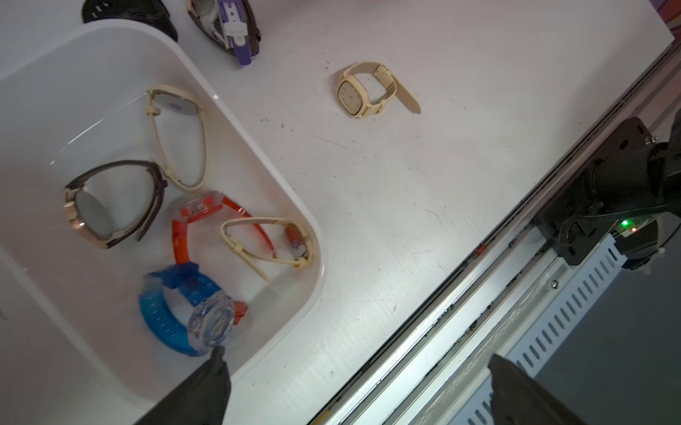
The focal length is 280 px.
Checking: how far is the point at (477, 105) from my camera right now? 0.311 metres
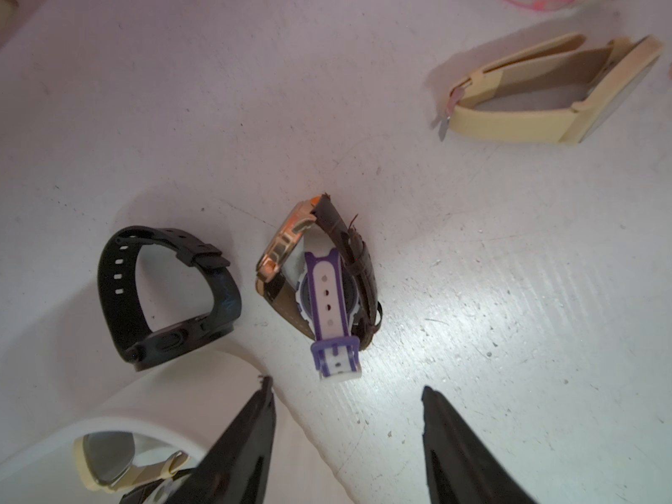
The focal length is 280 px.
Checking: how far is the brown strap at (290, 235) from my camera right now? 0.118 metres
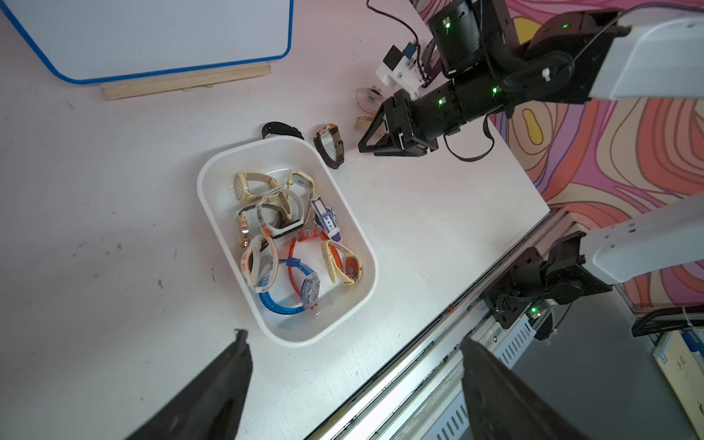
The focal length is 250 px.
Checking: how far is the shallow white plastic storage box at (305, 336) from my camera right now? 0.284 metres
